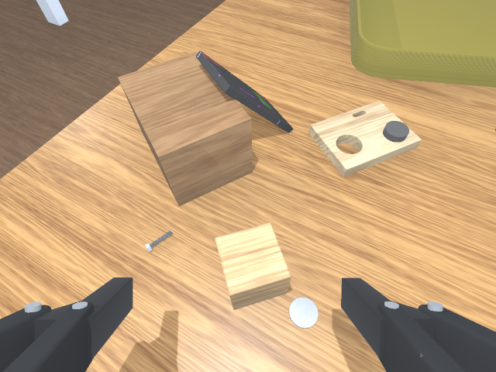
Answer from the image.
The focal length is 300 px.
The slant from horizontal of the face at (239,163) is 90 deg.
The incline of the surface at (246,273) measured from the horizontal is 0 deg.
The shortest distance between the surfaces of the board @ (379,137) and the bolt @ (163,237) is 15.3 cm.
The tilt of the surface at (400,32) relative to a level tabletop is 0 deg.
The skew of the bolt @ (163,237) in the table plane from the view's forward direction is 54 deg.
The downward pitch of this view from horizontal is 55 deg.
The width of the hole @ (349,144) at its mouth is 2.4 cm.
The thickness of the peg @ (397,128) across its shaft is 2.1 cm.
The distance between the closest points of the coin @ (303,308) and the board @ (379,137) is 11.2 cm.
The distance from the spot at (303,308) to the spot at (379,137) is 16.9 cm.
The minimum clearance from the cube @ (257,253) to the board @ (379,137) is 9.3 cm.
